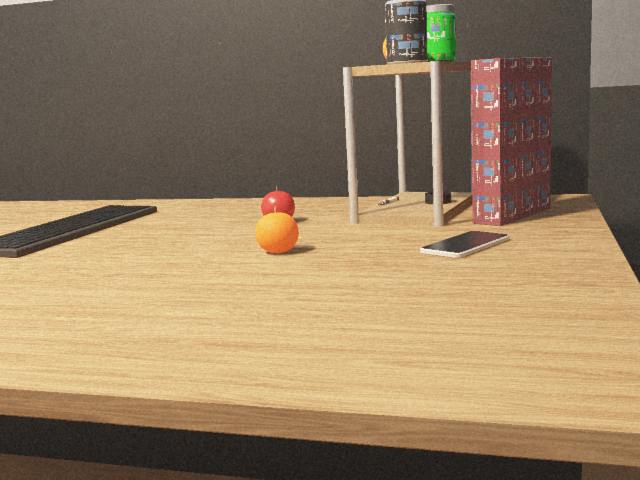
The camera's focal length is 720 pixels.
Which is nearer to us in this shot, the phone at (464, 244) or the keyboard at (69, 229)? the phone
Is it the can at (406, 31) or the spot at (446, 250) that's farther from the camera? the can at (406, 31)
I'd like to know which is nearer the camera: the box at (510, 138) or the spot at (376, 95). the box at (510, 138)
Can you tell how far the spot at (510, 46) is from the camera? roughly 1.71 metres
Along the viewing direction, how far away is the spot at (544, 207)? roughly 1.37 metres
